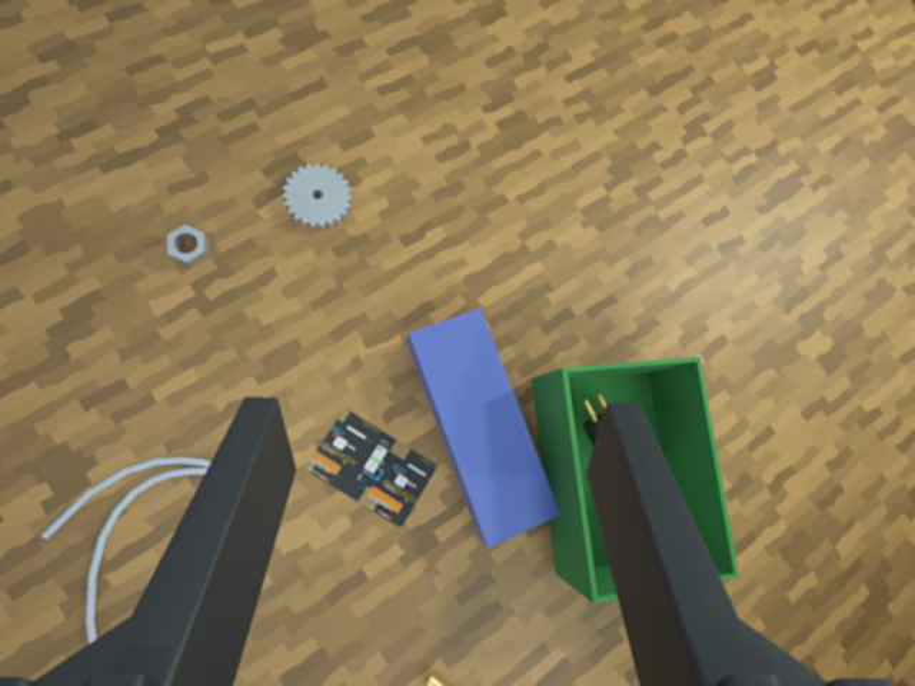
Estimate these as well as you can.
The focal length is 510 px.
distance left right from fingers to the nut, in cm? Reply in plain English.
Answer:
Approximately 20.3 centimetres left.
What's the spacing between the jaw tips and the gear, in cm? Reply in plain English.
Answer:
Close to 35.3 centimetres.
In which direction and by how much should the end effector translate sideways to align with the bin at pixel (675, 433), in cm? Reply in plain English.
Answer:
About 17.9 centimetres right, I think.
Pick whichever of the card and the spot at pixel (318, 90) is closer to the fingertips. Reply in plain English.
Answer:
That's the card.
